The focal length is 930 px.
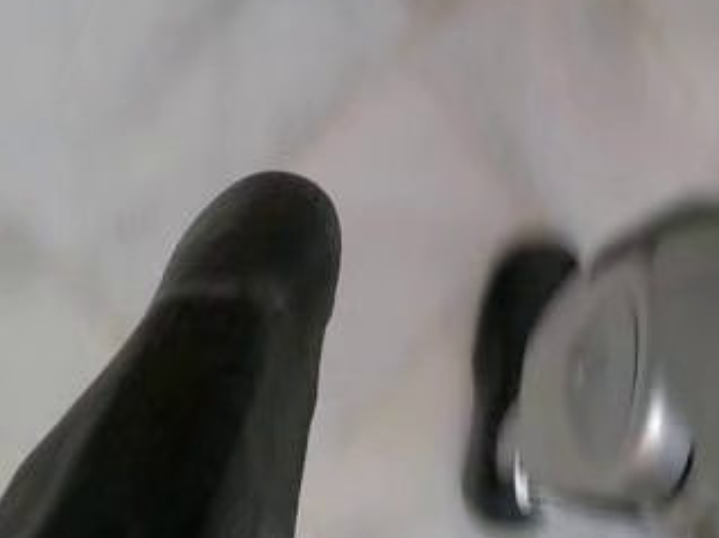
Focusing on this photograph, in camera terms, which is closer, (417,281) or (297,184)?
(297,184)

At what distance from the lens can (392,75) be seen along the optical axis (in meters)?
0.59

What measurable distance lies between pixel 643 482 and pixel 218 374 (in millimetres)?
218

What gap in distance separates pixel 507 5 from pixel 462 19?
1.24 inches

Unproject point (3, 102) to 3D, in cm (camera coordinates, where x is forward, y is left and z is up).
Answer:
(60.3, 22.4, 10.7)

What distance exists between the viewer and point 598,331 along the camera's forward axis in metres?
0.29

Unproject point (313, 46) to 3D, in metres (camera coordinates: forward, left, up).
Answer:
(0.591, 0.030, 0.145)

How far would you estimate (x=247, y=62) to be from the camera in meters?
0.59

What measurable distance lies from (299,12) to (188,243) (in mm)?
524

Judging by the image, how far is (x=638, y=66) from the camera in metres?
0.59

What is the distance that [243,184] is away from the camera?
0.342 ft

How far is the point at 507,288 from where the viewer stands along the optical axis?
23.44 inches

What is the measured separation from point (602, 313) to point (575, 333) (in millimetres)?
22

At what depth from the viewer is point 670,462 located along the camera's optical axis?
250mm

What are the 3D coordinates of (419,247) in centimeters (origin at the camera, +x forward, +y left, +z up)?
(59.6, -3.9, 1.5)

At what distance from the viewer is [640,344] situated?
25.6cm

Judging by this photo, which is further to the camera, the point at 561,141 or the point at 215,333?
the point at 561,141

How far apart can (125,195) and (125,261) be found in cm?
4.2

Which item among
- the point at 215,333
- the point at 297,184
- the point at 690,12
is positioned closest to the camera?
the point at 215,333

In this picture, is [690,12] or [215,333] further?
[690,12]

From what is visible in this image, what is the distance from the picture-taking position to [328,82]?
0.59 m

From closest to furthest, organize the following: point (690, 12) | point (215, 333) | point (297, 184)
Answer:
point (215, 333) < point (297, 184) < point (690, 12)

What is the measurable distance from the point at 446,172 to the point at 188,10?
19.5 centimetres
